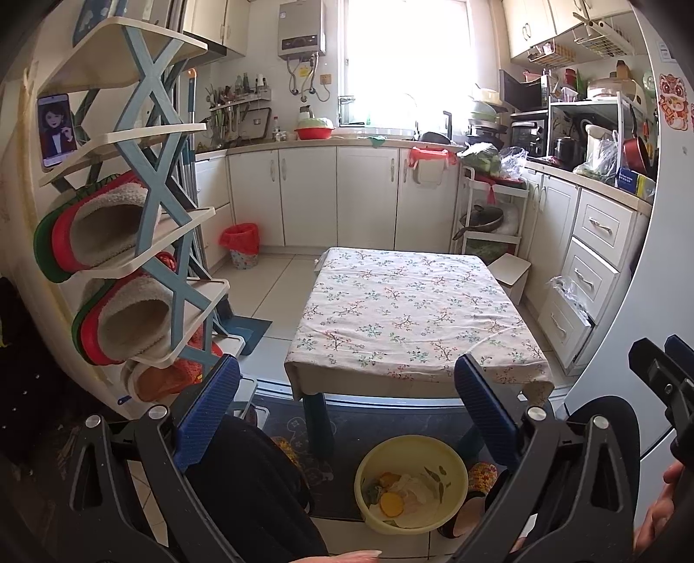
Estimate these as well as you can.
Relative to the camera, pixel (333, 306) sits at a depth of 23.2 inches.
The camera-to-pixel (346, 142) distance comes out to 55.9 inches.
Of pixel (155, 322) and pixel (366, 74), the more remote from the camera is pixel (366, 74).
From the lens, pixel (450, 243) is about 64.2 inches away.
